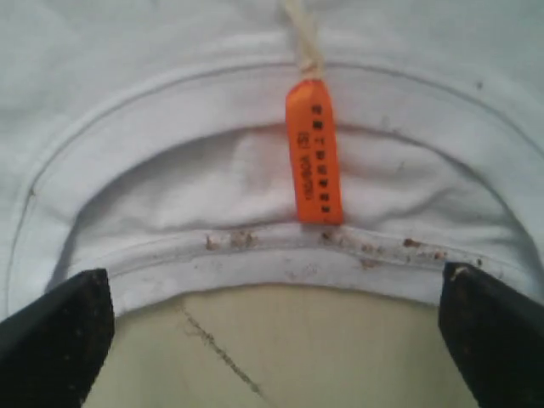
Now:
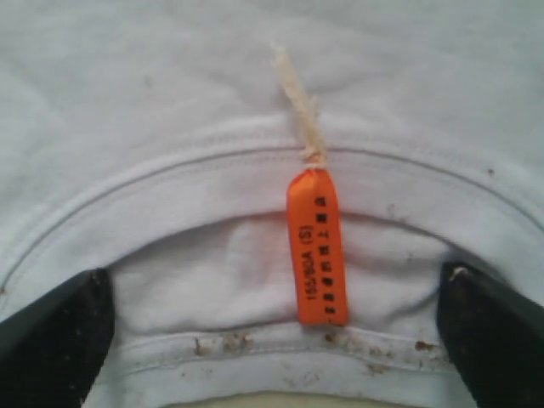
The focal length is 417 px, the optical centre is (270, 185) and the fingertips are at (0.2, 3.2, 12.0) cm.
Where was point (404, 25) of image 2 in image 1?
out of view
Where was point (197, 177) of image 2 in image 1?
[203, 91]
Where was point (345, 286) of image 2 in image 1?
[340, 189]
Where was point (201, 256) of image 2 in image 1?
[209, 163]
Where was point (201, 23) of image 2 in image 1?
out of view
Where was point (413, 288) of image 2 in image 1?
[404, 193]
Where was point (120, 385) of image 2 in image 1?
[141, 275]
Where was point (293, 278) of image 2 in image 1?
[292, 180]
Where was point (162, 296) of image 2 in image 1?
[175, 199]
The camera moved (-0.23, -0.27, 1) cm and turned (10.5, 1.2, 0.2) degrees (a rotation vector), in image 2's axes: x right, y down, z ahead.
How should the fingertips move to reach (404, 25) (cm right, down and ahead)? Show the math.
Same point in image 1: out of view, so can't triangulate
Depth ≈ 10.4 cm
Right of the camera = (x - centre x) · depth / focal length = (404 - 270) · 10.4 / 417 = 3.3 cm
Down from the camera = (y - centre y) · depth / focal length = (25 - 185) · 10.4 / 417 = -4.0 cm
From the fingertips = (right, down, depth) - fingertips = (3.3, -4.0, 10.4) - (0.2, 3.2, 12.0) = (3.1, -7.2, -1.6) cm
Between the fingers? no
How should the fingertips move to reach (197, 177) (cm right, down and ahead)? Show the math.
Same point in image 1: (203, 91)
Lens distortion: small
With the camera's turn undone = (203, 91) rotated by (-10.5, -1.2, -0.2) degrees = (196, 169)
Shift in y = 169 - 177 = -8 px, too small to triangulate
Depth ≈ 11.4 cm
Right of the camera = (x - centre x) · depth / focal length = (197 - 270) · 11.4 / 417 = -2.0 cm
Down from the camera = (y - centre y) · depth / focal length = (177 - 185) · 11.4 / 417 = -0.2 cm
From the fingertips = (right, down, depth) - fingertips = (-2.0, -0.2, 11.4) - (0.2, 3.2, 12.0) = (-2.2, -3.4, -0.6) cm
Between the fingers? no
